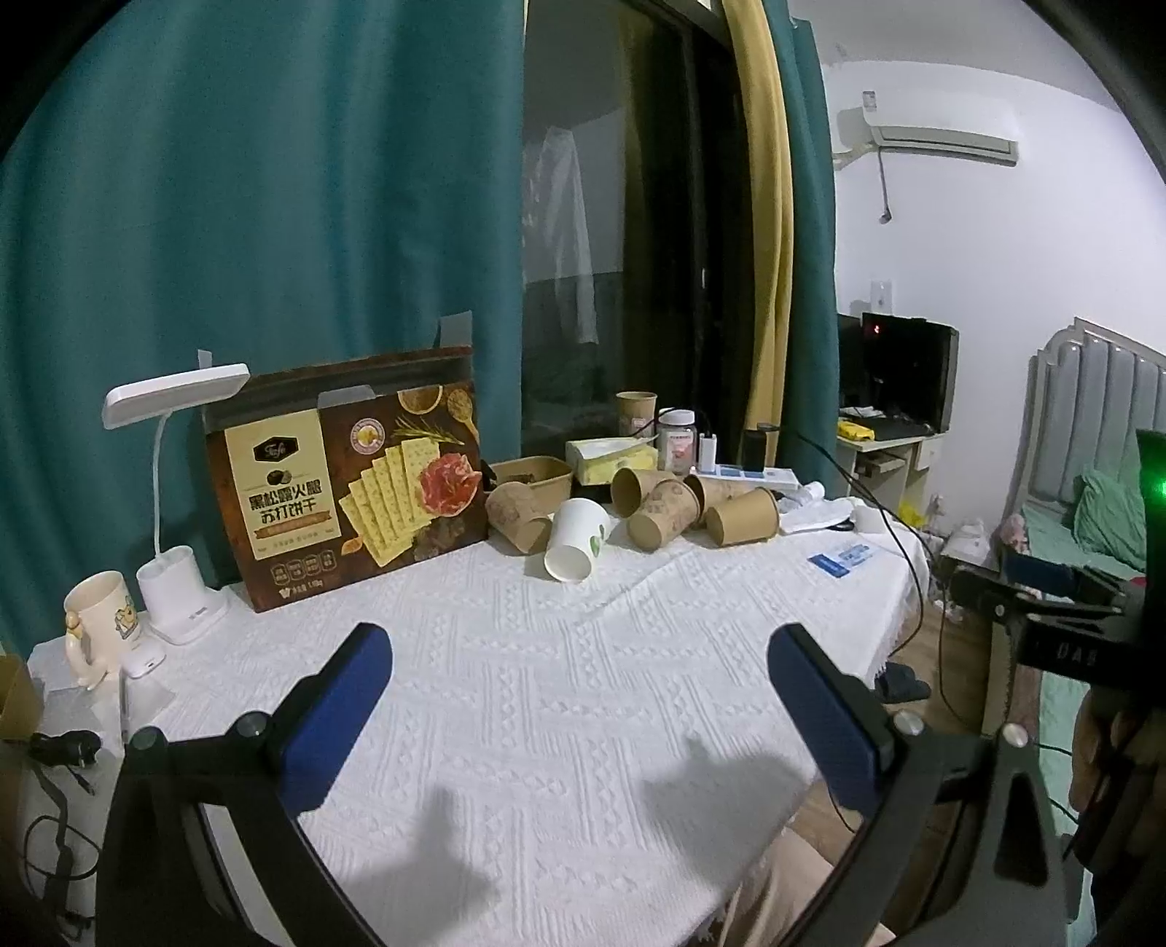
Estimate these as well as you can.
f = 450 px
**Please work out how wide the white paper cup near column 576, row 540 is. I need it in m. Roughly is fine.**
0.06 m

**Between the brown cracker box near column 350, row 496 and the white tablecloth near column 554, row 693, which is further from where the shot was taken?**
The brown cracker box

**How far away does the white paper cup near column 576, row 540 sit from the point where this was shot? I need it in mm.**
493 mm

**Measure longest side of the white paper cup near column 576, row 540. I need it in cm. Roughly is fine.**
10 cm

